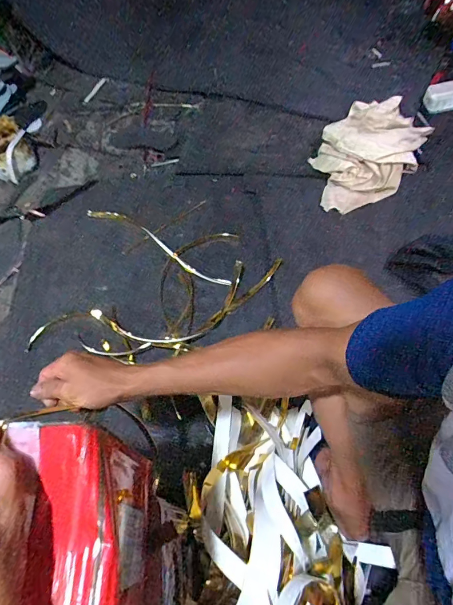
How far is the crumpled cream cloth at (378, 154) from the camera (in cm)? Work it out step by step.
Edge pixels: (322, 209), (413, 119)
Real size ≈ 33.6 cm
Size in the image = √((413 - 322)² + (209 - 119)²) = 128 px
Focal length ≈ 370 px
Distance from the camera = focal length · real size / size in the image = 370 · 33.6 / 128 = 97.1 cm
